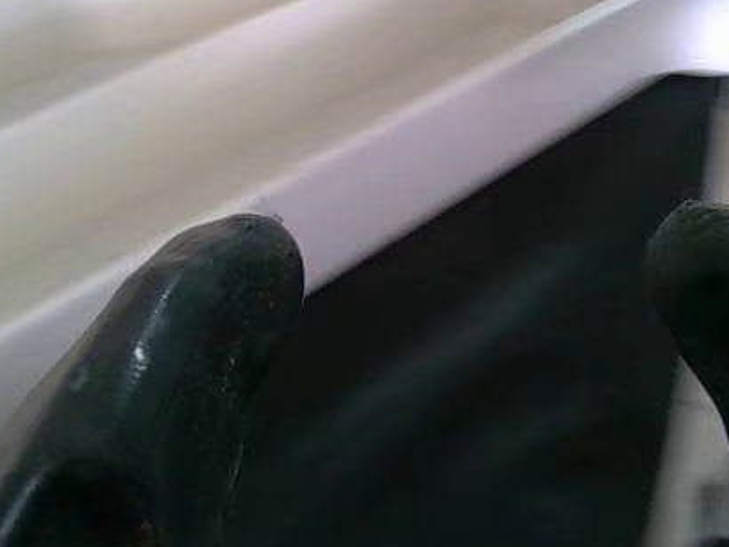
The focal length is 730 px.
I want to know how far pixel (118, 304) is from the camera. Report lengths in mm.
73 mm
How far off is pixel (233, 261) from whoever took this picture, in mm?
80 mm
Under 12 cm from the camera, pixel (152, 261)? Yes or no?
yes
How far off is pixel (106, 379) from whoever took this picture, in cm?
6.4 cm
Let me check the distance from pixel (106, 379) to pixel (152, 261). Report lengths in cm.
2.1 cm
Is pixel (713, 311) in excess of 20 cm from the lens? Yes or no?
no
